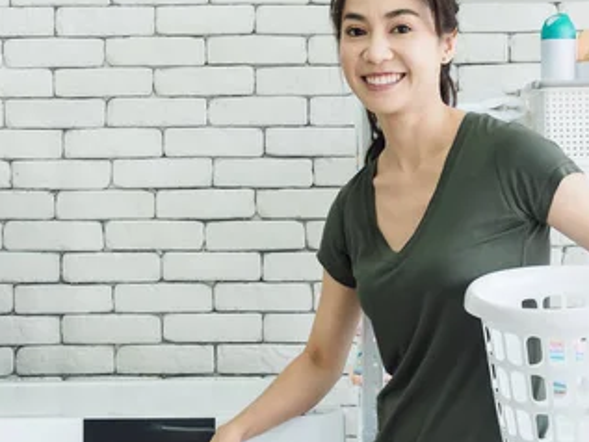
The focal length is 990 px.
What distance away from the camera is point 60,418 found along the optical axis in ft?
6.31

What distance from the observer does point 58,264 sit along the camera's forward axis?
251cm

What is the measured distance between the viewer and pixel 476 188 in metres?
1.53

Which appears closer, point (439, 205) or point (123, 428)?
point (439, 205)

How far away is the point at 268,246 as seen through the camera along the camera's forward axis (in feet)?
8.27

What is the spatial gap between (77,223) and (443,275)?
49.3 inches

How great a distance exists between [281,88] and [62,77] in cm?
56

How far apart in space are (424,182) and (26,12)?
51.6 inches

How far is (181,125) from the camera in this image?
2.50 m

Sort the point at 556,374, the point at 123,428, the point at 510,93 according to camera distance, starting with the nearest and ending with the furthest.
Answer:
1. the point at 556,374
2. the point at 123,428
3. the point at 510,93

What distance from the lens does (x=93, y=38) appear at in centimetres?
247

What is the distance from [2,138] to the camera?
8.14 feet

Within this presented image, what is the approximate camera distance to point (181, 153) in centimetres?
250

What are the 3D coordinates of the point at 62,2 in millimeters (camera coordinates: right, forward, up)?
(-586, 2466, 551)

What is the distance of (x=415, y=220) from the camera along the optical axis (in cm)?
160

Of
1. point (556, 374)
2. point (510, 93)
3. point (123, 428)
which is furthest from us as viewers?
point (510, 93)

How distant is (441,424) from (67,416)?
77 cm

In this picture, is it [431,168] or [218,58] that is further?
[218,58]

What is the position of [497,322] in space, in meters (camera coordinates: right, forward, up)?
(0.28, 1.38, -0.14)

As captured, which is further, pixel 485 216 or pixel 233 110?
pixel 233 110

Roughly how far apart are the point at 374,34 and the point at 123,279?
1.17 metres

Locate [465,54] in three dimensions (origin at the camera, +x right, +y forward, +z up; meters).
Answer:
(0.43, 2.51, 0.42)

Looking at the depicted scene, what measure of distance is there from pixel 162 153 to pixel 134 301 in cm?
38
